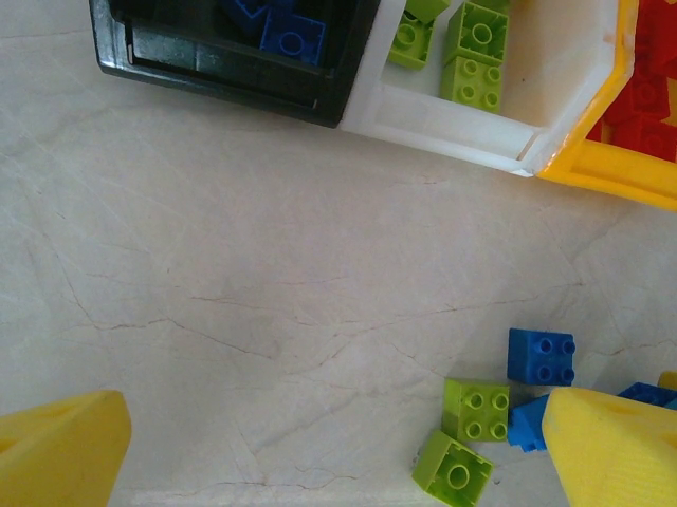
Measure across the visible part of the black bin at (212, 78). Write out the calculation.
Real size: about 12.3 cm
Edge pixels: (98, 63), (359, 63)
Apparent size = 359 - 98 = 261 px
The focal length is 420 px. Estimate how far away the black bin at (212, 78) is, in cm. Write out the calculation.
Distance = focal length * real size / apparent size = 420 * 12.3 / 261 = 19.8 cm
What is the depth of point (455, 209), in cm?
26.3
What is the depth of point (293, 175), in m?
0.242
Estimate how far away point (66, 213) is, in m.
0.213
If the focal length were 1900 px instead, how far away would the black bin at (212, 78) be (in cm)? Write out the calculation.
Distance = focal length * real size / apparent size = 1900 * 12.3 / 261 = 89.5 cm
